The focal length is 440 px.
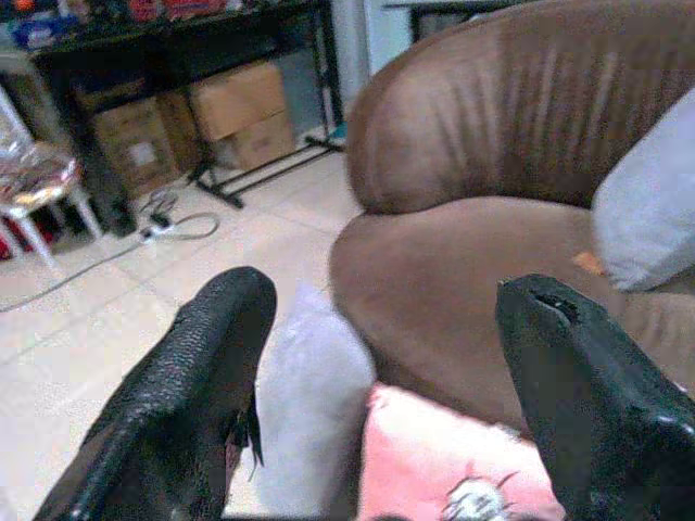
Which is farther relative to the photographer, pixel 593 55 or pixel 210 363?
pixel 593 55

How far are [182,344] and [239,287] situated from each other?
21 millimetres

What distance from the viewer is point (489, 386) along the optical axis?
0.58 meters

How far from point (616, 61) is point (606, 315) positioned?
92.4cm

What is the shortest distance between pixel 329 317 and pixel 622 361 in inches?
27.27

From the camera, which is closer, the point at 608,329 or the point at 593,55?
the point at 608,329

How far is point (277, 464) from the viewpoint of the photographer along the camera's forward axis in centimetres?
75.0

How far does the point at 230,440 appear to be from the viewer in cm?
7.5

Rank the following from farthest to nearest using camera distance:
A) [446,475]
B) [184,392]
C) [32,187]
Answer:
[32,187]
[446,475]
[184,392]

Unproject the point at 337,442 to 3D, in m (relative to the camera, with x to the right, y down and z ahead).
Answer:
(-0.026, 0.281, 0.683)

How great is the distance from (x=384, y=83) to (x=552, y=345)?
2.935ft

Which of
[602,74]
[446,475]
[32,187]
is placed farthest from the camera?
[32,187]

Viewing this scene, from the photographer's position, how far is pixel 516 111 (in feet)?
2.92

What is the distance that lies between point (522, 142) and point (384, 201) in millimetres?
305

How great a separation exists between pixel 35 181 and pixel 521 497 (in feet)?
5.46

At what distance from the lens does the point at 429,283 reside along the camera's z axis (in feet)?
2.34

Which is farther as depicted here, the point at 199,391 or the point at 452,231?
the point at 452,231

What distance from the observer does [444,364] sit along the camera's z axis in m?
0.62

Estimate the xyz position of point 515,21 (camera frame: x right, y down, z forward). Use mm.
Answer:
(328, -488, 893)

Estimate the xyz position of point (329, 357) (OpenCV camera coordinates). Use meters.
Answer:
(-0.037, 0.149, 0.681)

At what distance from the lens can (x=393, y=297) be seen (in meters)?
0.71

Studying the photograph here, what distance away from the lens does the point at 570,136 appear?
0.85 meters

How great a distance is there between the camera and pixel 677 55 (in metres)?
0.75
